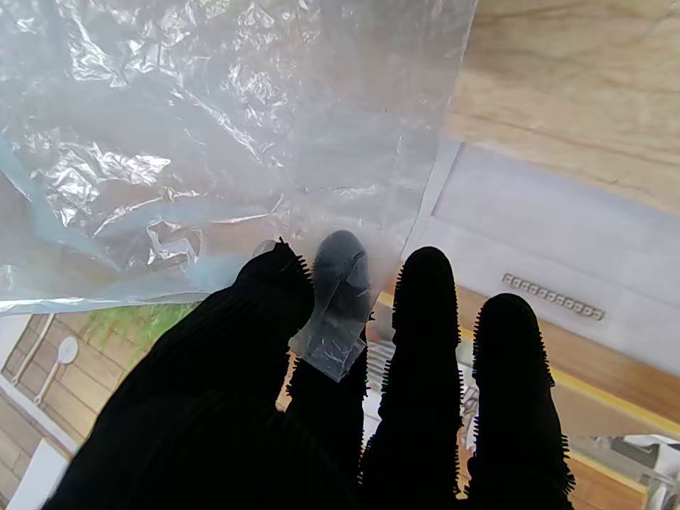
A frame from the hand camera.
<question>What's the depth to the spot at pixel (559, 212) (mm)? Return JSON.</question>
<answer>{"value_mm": 335}</answer>
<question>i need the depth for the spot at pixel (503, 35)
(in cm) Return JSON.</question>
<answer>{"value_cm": 19.1}</answer>
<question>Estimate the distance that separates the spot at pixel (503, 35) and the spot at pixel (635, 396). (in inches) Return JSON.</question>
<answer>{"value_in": 11.4}</answer>
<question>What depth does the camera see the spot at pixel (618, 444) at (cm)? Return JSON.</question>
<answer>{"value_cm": 30.6}</answer>
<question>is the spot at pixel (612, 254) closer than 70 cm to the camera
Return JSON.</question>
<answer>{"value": true}</answer>
